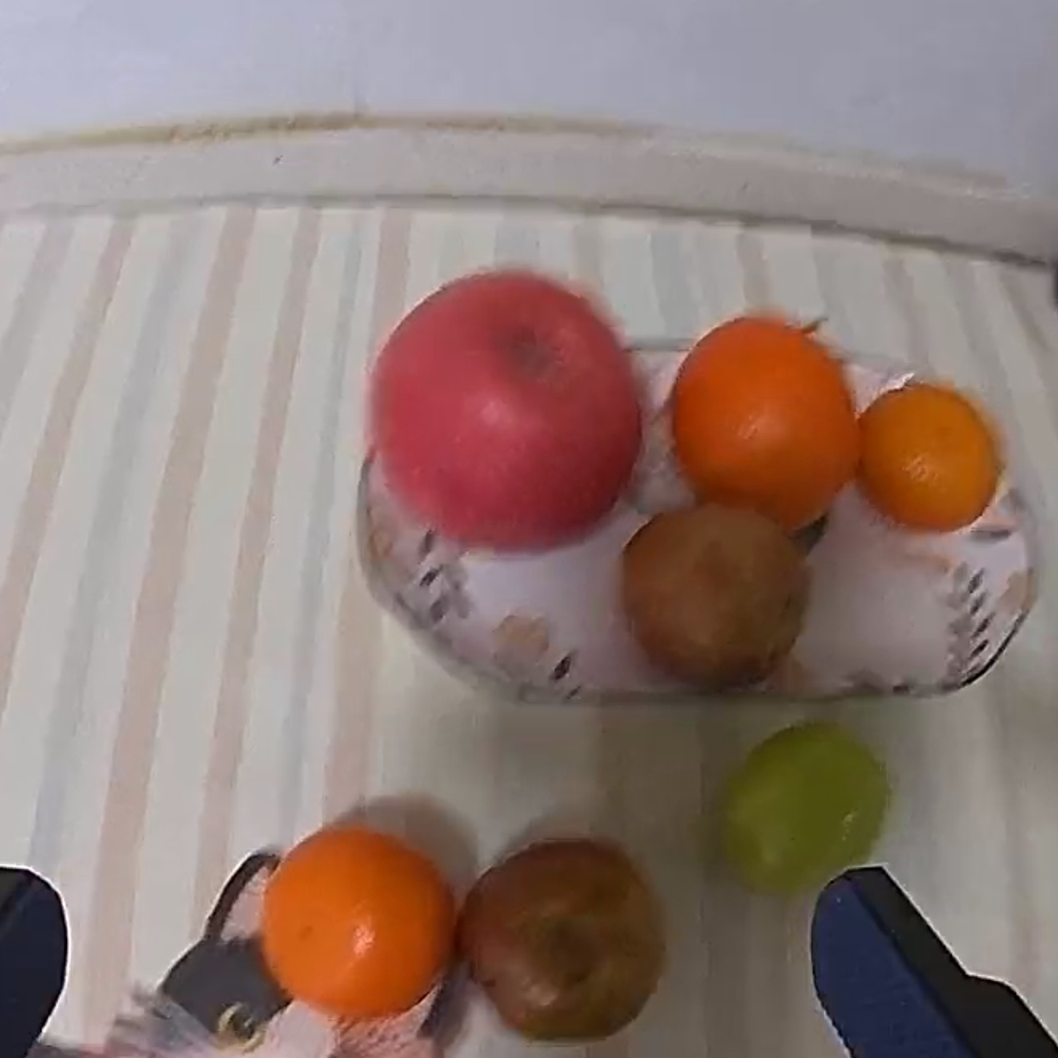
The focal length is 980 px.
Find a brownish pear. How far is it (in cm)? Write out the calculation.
Pixel: (712, 593)
Edges: (714, 502), (714, 693)
Size in the image = 693 - 502 = 191 px
Actual size ≈ 6.3 cm
Distance = focal length × actual size / size in the image = 980 × 6.3 / 191 = 32.3 cm
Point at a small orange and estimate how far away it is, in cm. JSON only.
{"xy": [359, 919], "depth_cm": 27.9}
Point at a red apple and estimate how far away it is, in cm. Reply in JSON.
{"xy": [508, 430], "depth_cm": 31.0}
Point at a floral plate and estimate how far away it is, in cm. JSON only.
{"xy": [925, 614], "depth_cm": 36.3}
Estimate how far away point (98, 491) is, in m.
0.404
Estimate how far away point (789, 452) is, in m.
0.328
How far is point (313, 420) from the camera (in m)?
0.417
